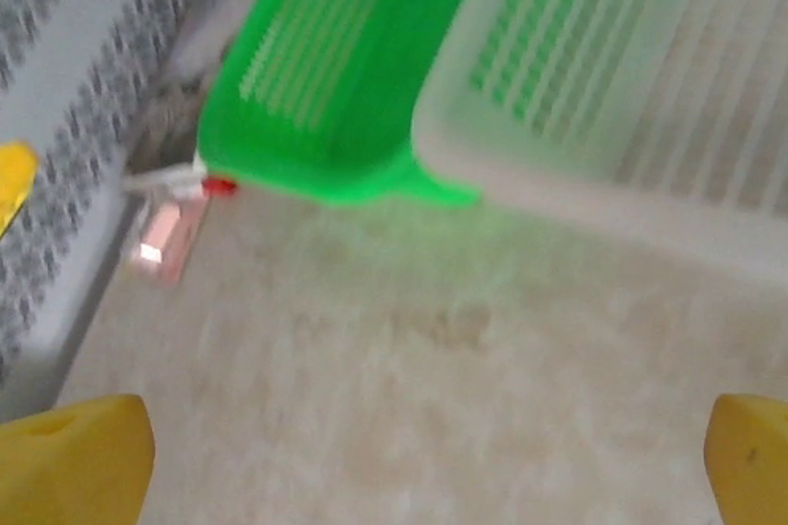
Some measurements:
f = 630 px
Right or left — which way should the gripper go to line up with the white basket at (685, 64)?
right
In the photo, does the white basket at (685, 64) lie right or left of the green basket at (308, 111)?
right
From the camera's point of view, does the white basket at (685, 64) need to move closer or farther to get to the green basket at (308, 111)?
farther
